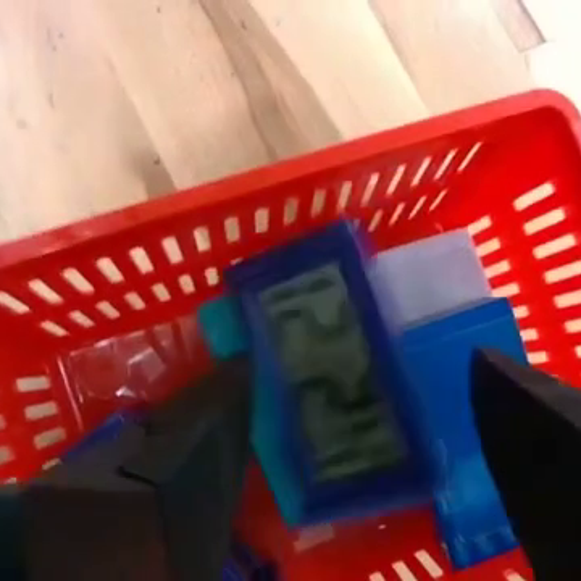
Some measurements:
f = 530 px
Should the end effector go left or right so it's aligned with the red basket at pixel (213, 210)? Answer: left
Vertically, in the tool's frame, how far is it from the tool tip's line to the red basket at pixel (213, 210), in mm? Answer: 32 mm up
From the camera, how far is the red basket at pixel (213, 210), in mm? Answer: about 111 mm
